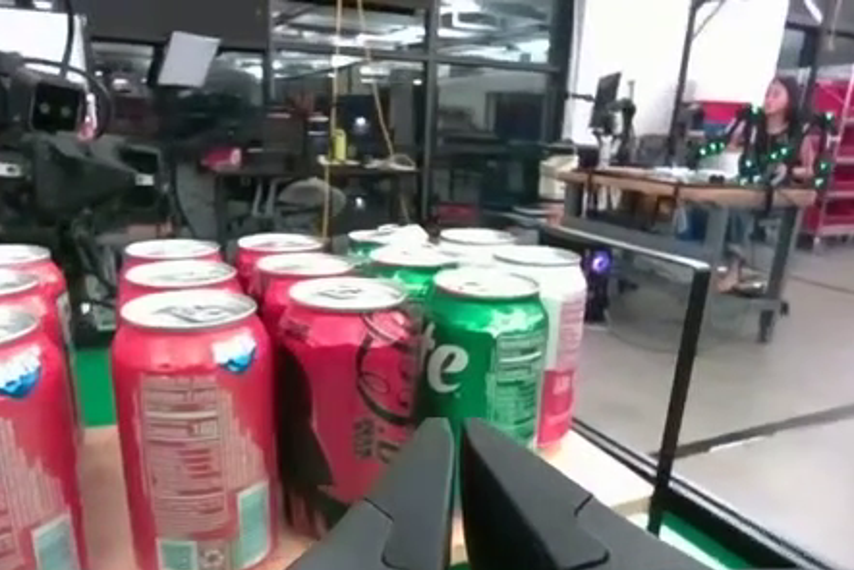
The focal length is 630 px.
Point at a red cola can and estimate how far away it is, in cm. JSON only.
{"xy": [192, 358], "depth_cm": 23.3}
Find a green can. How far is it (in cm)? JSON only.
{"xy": [483, 331], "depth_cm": 29.0}
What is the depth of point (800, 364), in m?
2.950
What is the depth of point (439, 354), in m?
0.296
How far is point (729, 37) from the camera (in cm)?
390.9
